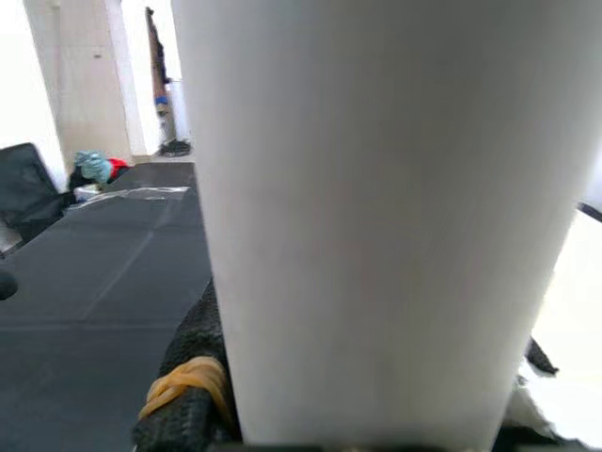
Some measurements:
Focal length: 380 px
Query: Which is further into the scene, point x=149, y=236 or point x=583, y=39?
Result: That's point x=149, y=236.
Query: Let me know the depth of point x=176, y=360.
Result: Close to 7.0 centimeters.
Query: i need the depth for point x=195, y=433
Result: Somewhere near 6.4 centimeters.
